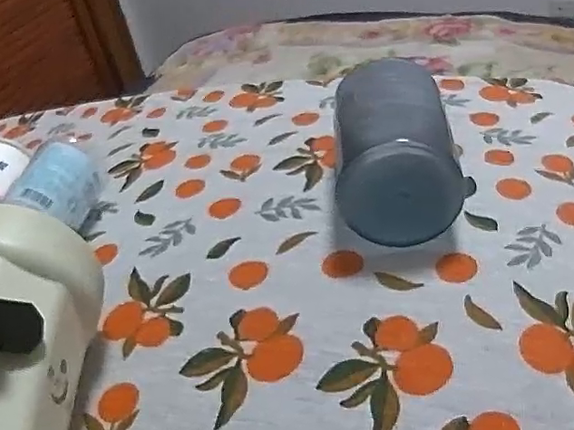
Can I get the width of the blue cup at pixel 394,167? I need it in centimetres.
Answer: ~5.8 centimetres
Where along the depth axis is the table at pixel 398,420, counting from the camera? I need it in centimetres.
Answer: ~21.1 centimetres
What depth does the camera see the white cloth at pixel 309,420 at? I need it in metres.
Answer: ~0.219 metres
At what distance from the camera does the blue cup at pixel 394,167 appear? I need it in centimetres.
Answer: ~24.7 centimetres
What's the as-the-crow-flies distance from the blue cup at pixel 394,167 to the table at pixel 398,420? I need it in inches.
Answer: ~4.5 inches
